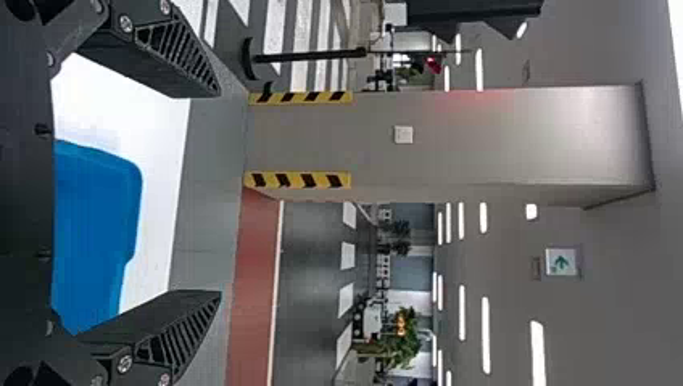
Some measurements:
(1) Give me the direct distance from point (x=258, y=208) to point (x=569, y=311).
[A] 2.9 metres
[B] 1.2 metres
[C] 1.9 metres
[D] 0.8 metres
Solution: [A] 2.9 metres
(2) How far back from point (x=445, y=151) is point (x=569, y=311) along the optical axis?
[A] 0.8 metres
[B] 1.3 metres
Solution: [A] 0.8 metres
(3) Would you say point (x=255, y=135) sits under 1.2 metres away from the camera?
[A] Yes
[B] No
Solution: [B] No
